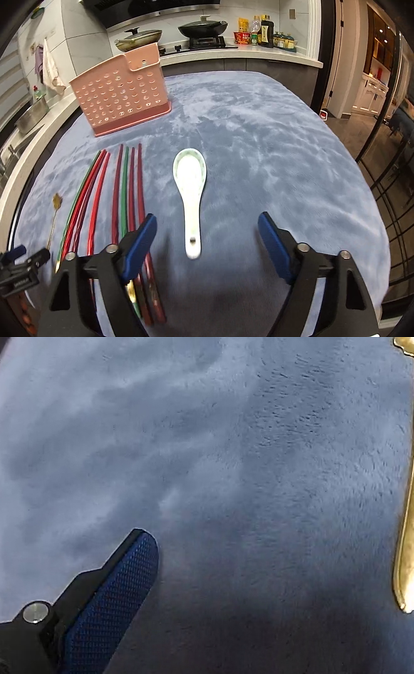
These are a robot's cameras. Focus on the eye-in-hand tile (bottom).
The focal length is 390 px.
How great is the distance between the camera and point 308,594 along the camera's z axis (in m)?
0.118

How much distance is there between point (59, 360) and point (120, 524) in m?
0.087

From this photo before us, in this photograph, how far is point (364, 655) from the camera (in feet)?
0.356

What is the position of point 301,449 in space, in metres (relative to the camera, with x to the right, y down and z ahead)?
(0.033, -0.019, 0.130)

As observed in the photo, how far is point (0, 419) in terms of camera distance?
0.172 metres

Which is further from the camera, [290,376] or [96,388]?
[96,388]

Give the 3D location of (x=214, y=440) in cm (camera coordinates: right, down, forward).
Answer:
(0.3, -2.3, 13.9)

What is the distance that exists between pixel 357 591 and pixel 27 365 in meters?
0.180

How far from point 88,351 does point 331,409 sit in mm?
112

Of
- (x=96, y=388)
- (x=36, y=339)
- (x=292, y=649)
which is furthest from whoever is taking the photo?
(x=36, y=339)

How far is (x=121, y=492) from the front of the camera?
14.4cm

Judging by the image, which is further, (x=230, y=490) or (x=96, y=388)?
(x=96, y=388)

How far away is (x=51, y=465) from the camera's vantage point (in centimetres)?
15.5

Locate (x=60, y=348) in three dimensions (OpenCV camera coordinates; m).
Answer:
(-0.076, -0.070, 0.170)

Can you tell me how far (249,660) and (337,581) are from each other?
39 millimetres

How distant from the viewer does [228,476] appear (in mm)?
135

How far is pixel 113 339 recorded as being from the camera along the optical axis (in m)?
0.161

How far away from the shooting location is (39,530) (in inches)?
5.94

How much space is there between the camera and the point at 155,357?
6.01 inches

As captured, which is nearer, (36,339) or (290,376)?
(290,376)

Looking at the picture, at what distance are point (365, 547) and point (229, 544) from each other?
4.4cm

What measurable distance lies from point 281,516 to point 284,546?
0.010 meters

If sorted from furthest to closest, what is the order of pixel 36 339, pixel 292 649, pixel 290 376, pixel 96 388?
pixel 36 339 → pixel 96 388 → pixel 290 376 → pixel 292 649
